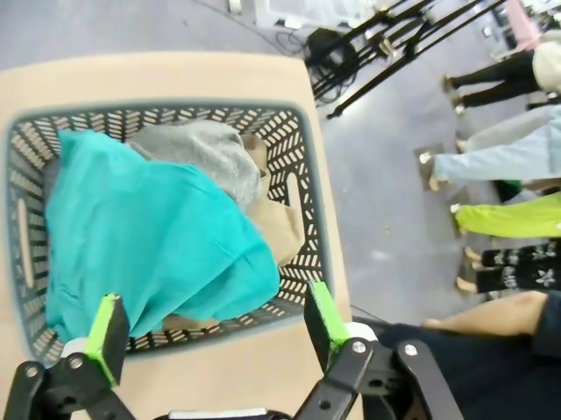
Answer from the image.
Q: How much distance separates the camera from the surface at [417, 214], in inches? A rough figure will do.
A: about 73 inches
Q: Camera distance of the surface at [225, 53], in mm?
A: about 430 millimeters
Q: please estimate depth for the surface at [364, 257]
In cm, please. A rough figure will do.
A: about 163 centimeters
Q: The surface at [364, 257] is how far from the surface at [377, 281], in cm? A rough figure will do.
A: about 16 centimeters
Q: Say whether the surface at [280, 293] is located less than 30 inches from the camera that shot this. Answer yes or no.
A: yes
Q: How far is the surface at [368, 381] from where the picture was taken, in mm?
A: about 85 millimeters
